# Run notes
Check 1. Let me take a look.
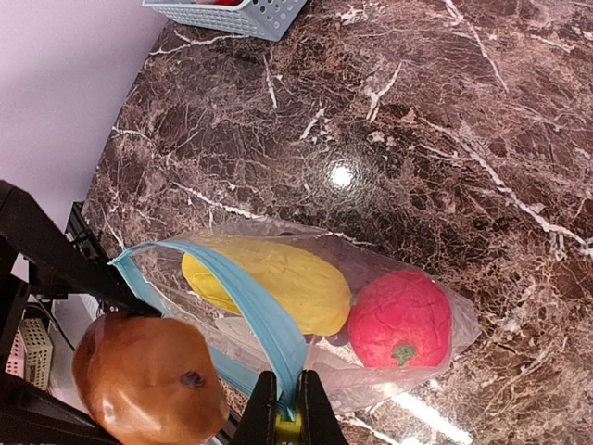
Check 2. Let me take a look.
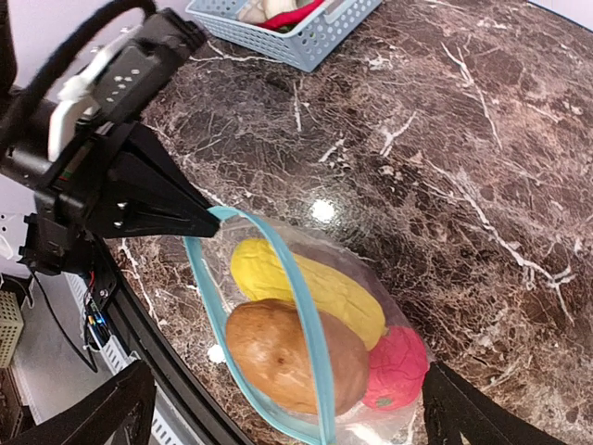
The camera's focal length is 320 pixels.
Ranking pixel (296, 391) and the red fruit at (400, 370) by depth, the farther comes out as the red fruit at (400, 370).
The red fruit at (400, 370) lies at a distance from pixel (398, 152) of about 23cm.
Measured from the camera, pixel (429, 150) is 31cm away.
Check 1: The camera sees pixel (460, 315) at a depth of 22cm.
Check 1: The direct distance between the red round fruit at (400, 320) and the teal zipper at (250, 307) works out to 9cm.
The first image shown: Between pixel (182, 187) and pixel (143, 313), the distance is 31cm.
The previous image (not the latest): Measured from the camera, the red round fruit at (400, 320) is 15cm away.
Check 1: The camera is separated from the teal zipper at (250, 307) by 10cm.
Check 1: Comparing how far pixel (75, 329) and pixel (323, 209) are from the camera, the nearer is pixel (323, 209).
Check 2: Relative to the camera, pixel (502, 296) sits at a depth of 25cm.
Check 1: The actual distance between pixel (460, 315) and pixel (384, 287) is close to 11cm.
